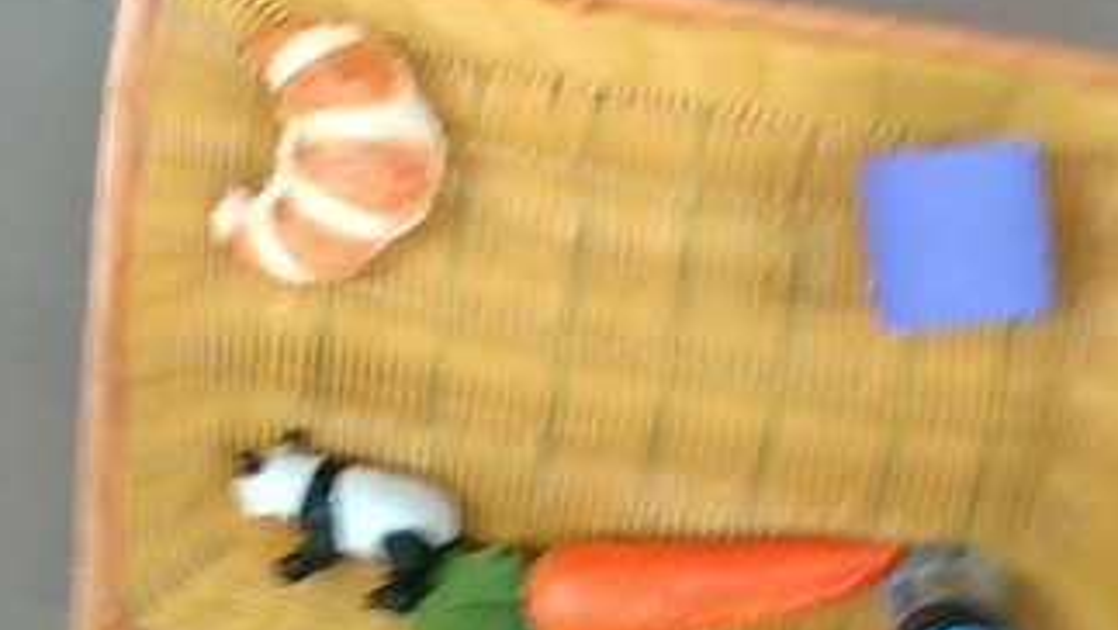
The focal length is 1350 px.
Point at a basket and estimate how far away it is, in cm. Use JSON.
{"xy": [621, 340], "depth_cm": 53.5}
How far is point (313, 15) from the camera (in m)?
0.52
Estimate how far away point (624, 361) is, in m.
0.54
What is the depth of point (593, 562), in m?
0.52
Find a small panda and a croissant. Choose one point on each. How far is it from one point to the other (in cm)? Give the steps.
Small panda: pixel (361, 510), depth ≈ 51.8 cm
Croissant: pixel (361, 157), depth ≈ 48.4 cm
Offset in the image plane ≈ 13.4 cm
Depth offset = 51.8 − 48.4 = 3.4 cm
Total distance = √(offset in the image plane² + depth offset²) = √(13.4² + 3.4²) = 13.8 cm
